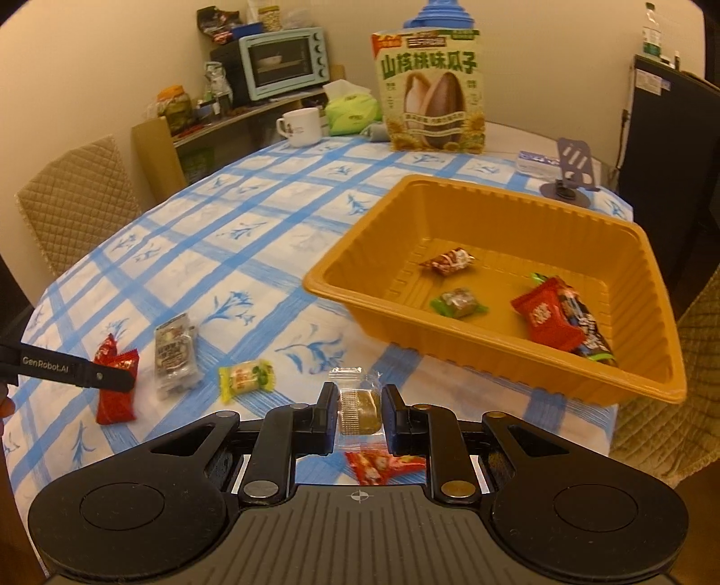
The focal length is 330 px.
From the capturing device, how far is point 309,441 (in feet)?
0.287

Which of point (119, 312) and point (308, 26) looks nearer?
point (119, 312)

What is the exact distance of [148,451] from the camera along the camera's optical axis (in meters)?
0.062

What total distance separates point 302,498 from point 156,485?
0.097 feet

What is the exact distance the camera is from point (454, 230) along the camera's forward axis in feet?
1.177

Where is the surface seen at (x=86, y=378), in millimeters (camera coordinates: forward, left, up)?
(179, 197, -49)

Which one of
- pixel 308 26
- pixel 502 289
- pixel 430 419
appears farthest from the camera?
pixel 308 26

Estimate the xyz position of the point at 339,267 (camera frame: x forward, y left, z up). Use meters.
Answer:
(0.259, 0.016, 0.034)

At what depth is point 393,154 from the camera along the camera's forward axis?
0.614 meters

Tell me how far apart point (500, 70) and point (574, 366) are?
1236 millimetres

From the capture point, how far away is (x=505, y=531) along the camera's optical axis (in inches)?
1.70

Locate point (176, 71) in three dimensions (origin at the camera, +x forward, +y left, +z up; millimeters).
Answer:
(1033, 814, 1060)

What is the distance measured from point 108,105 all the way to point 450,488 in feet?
5.215

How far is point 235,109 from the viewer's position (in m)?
1.152

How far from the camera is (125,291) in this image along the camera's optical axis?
0.383 m

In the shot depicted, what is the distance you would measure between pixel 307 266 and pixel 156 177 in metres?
1.169

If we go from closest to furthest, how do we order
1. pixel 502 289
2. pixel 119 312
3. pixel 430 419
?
pixel 430 419, pixel 502 289, pixel 119 312

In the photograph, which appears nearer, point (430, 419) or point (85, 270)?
point (430, 419)

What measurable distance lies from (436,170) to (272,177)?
0.304m

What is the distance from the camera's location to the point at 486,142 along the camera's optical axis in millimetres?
647

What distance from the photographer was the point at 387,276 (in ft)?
1.043

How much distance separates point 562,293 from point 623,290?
0.080m

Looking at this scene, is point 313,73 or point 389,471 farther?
point 313,73
